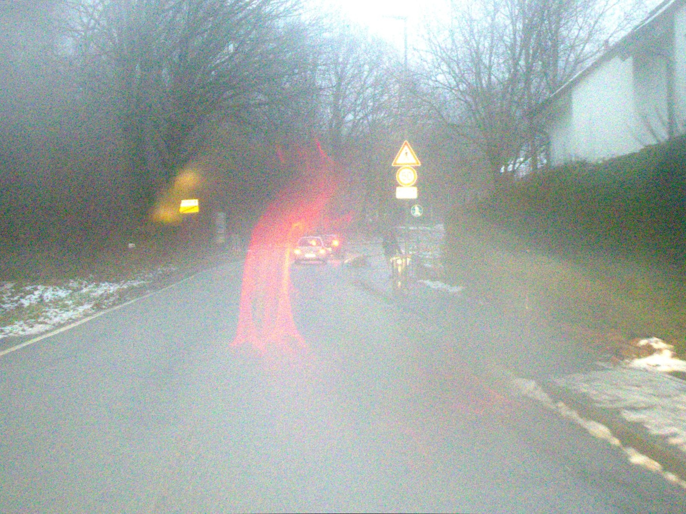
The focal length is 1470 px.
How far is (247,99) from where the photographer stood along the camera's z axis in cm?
6707

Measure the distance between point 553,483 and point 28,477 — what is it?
130 inches

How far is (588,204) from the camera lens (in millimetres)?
18733

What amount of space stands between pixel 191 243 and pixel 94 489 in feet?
194

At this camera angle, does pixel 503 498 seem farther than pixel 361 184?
No

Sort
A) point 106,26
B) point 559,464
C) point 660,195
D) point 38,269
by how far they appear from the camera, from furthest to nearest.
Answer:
1. point 106,26
2. point 38,269
3. point 660,195
4. point 559,464

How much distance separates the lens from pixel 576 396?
12.9m

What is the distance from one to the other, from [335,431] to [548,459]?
2048 mm

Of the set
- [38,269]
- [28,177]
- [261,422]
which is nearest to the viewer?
[261,422]

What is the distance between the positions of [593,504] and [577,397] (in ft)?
15.6

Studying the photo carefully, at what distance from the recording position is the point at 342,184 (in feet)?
141

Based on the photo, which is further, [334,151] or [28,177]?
[334,151]

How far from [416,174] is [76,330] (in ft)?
67.6

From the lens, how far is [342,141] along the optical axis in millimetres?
43034

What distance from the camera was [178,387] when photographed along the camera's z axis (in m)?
14.6

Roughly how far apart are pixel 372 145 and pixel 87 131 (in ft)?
27.4

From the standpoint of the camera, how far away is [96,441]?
424 inches

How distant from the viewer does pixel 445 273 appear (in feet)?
142

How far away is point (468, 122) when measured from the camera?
140ft

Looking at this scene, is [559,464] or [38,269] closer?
[559,464]

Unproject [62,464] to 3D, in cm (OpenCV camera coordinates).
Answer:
(-188, 138, 986)

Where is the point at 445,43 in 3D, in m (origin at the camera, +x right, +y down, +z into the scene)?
(2.97, -6.18, 42.67)

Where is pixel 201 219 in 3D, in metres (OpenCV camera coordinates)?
(-6.53, -1.72, 67.75)
